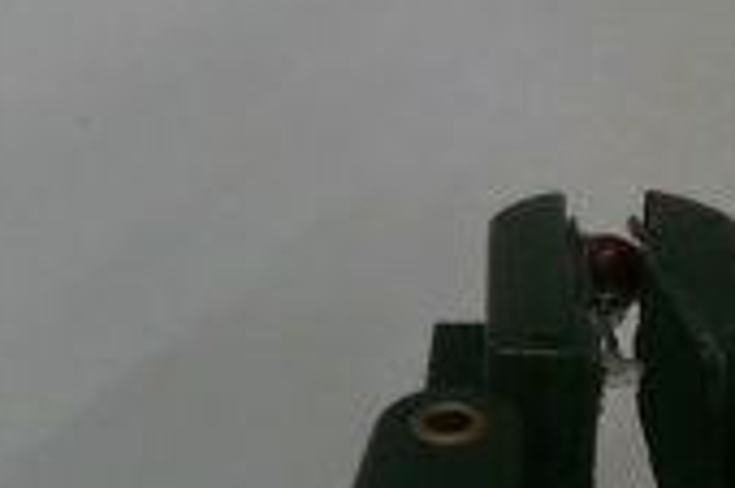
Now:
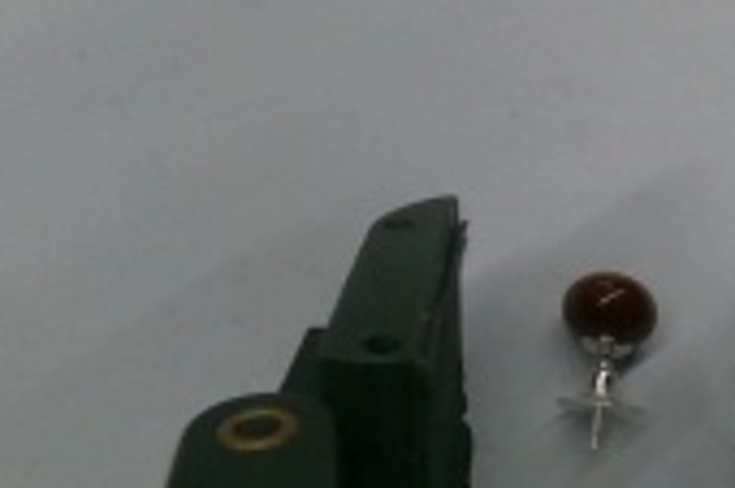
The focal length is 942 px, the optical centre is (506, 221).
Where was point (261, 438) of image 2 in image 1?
on the gripper
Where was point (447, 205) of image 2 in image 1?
on the gripper
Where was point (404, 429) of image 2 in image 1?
on the gripper
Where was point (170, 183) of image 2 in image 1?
out of view
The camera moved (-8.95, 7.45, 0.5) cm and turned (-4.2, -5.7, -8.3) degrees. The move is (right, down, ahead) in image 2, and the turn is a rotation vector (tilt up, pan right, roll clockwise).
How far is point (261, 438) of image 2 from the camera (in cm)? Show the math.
In image 1: it moves with the camera, so can't triangulate
Depth ≈ 6.7 cm
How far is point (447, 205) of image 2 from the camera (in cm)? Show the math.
In image 1: it moves with the camera, so can't triangulate
Depth ≈ 9.5 cm
